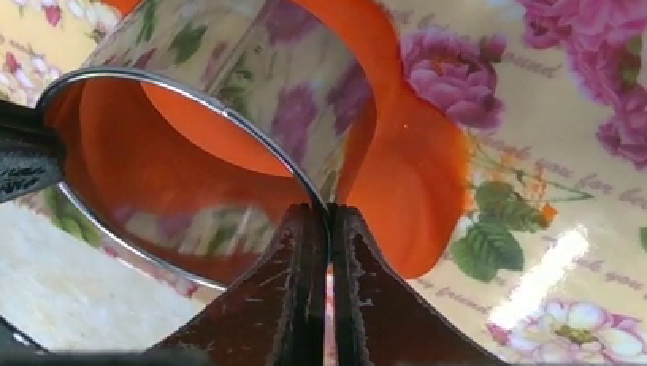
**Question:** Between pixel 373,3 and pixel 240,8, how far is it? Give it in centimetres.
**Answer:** The distance is about 3.5 cm.

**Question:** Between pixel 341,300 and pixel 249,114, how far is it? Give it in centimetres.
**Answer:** The distance is about 4.4 cm.

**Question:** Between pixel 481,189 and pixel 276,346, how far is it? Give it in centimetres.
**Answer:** The distance is about 10.7 cm.

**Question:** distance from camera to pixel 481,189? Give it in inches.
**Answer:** Roughly 6.8 in from the viewpoint.

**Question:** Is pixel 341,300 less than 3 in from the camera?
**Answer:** no

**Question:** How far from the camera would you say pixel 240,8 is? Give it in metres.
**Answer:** Around 0.136 m.

